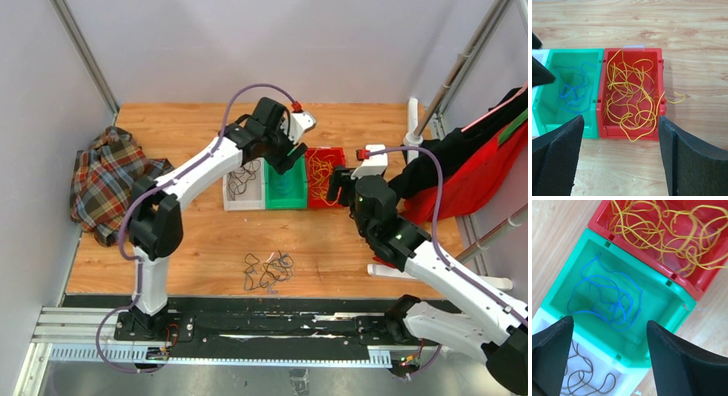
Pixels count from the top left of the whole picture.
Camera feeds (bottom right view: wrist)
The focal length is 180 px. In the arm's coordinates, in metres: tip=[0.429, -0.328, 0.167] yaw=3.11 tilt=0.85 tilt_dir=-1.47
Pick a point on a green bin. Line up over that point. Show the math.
Green bin: pixel (662, 302)
Where the gripper would land: (624, 308)
Offset right in the image ~ 0.062 m
Offset up in the image ~ 0.011 m
Image right, in the arm's axes = (cos(yaw), sin(yaw)) = (cos(3.11), sin(3.11)) = (-1.000, 0.032)
Image up, in the arm's axes = (-sin(yaw), cos(yaw)) = (-0.032, -1.000)
Move = offset right * image right + offset up * image up = 0.062 * (-1.000, 0.032) + 0.011 * (-0.032, -1.000) = (-0.062, -0.009) m
Goal = tip + move = (0.429, -0.328) + (-0.062, -0.009) = (0.367, -0.337) m
Distance to move = sqrt((-0.062)**2 + (-0.009)**2) = 0.063 m
Lined up to begin with (within 0.02 m)? 0.063 >= 0.02, so no
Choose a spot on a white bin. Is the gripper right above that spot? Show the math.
White bin: pixel (536, 323)
Where the gripper would land: (624, 308)
Offset right in the image ~ -0.114 m
Offset up in the image ~ -0.018 m
Image right, in the arm's axes = (cos(yaw), sin(yaw)) = (cos(3.11), sin(3.11)) = (-1.000, 0.032)
Image up, in the arm's axes = (-sin(yaw), cos(yaw)) = (-0.032, -1.000)
Move = offset right * image right + offset up * image up = -0.114 * (-1.000, 0.032) + (-0.018) * (-0.032, -1.000) = (0.115, 0.014) m
Goal = tip + move = (0.429, -0.328) + (0.115, 0.014) = (0.544, -0.314) m
Distance to move = sqrt(0.115**2 + 0.014**2) = 0.116 m
Lined up (within 0.02 m)? 0.116 >= 0.02, so no
